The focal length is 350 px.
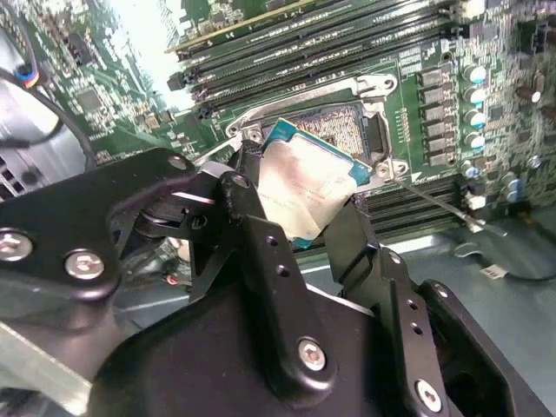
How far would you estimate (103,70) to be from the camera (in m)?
0.192

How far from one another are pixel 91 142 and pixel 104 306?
0.189 meters

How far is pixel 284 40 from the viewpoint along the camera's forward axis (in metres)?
0.179

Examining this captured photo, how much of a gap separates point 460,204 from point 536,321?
7.9cm

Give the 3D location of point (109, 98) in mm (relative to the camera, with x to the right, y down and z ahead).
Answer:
(-98, -64, 201)

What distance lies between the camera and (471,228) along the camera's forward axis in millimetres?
228

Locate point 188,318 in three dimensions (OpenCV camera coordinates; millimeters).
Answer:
(-17, 21, 65)

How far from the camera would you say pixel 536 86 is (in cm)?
18.9

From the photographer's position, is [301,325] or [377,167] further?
[377,167]

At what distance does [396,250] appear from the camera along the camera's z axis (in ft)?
0.843

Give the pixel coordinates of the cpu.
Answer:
(304, 187)

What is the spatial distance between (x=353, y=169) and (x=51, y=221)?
10.8cm

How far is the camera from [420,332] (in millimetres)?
85

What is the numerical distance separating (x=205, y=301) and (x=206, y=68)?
152 millimetres

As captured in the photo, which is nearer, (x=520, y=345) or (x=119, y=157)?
(x=520, y=345)

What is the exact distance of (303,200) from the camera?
14.5 cm

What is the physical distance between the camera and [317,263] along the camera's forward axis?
267 millimetres

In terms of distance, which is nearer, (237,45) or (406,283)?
(406,283)
